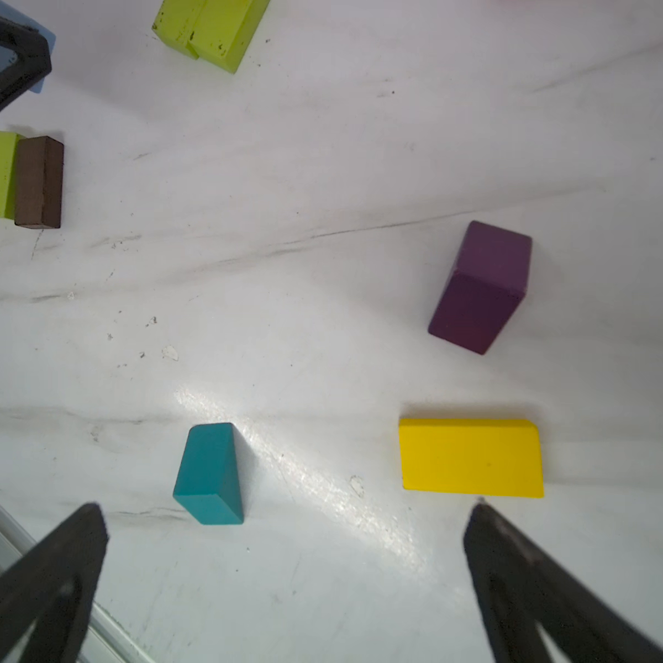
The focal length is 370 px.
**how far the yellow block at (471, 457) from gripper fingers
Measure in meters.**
0.120

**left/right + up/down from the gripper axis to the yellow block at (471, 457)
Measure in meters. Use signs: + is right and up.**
(0.090, -0.047)

